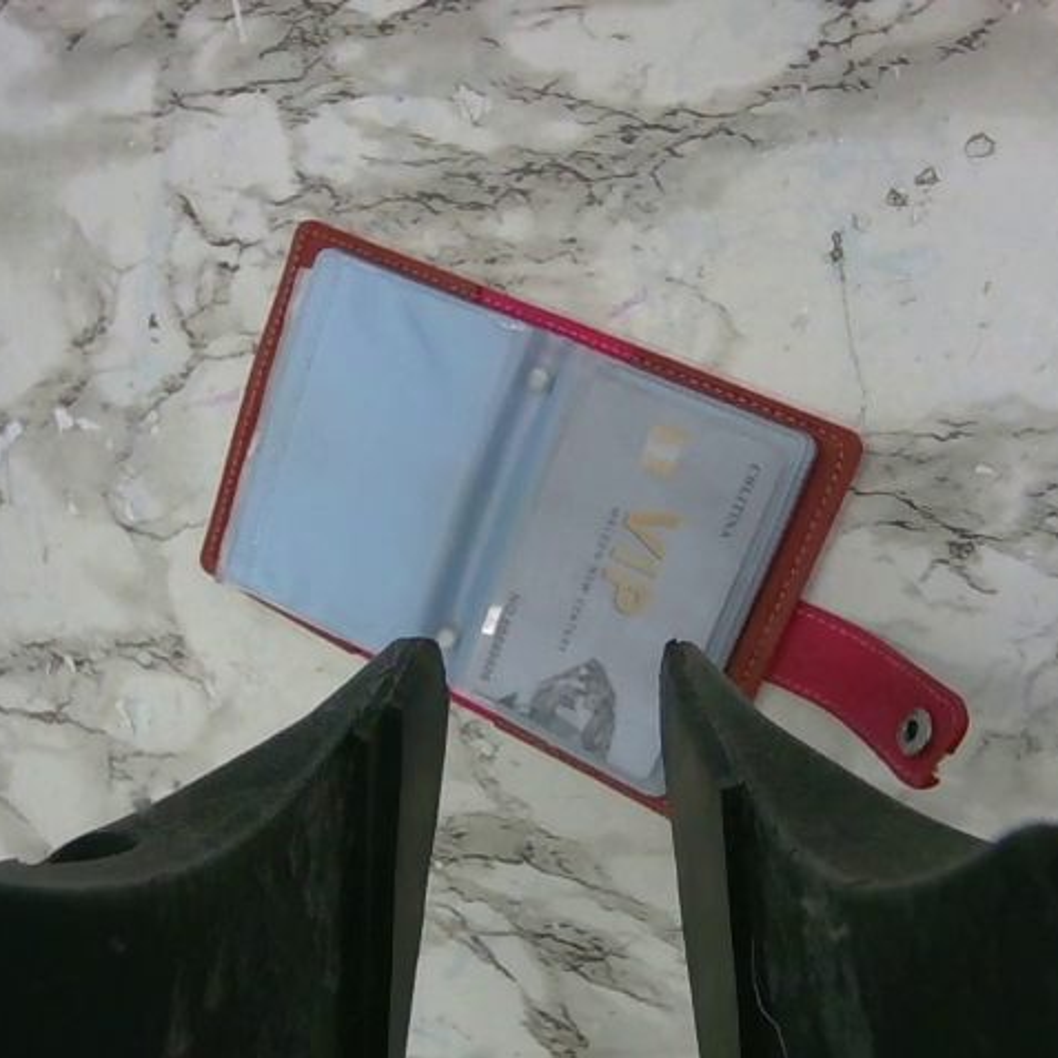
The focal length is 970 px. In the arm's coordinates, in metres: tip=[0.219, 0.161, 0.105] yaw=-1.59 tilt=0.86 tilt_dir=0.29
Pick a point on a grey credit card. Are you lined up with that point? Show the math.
Grey credit card: pixel (670, 471)
Going straight down, the gripper lands at: (678, 596)
Offset right in the image ≈ -0.002 m
Offset up in the image ≈ 0.029 m
Image right, in the arm's axes = (cos(yaw), sin(yaw)) = (cos(-1.59), sin(-1.59)) = (-0.019, -1.000)
Image up, in the arm's axes = (-sin(yaw), cos(yaw)) = (1.000, -0.019)
Move = offset right · image right + offset up · image up = -0.002 · (-0.019, -1.000) + 0.029 · (1.000, -0.019) = (0.029, 0.001) m
New position = tip + move = (0.219, 0.161) + (0.029, 0.001) = (0.248, 0.162) m
Distance to move = √(0.029² + 0.001²) = 0.029 m
Lined up (within 0.02 m)? 0.029 ≥ 0.02, so no
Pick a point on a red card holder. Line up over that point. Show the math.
Red card holder: pixel (801, 648)
Going straight down, the gripper lands at: (678, 596)
Offset right in the image ≈ 0.027 m
Offset up in the image ≈ -0.012 m
Image right, in the arm's axes = (cos(yaw), sin(yaw)) = (cos(-1.59), sin(-1.59)) = (-0.019, -1.000)
Image up, in the arm's axes = (-sin(yaw), cos(yaw)) = (1.000, -0.019)
Move = offset right · image right + offset up · image up = 0.027 · (-0.019, -1.000) + (-0.012) · (1.000, -0.019) = (-0.013, -0.027) m
New position = tip + move = (0.219, 0.161) + (-0.013, -0.027) = (0.206, 0.134) m
Distance to move = √((-0.013)² + (-0.027)²) = 0.030 m
Lined up before the move (within 0.02 m)? 0.030 ≥ 0.02, so no
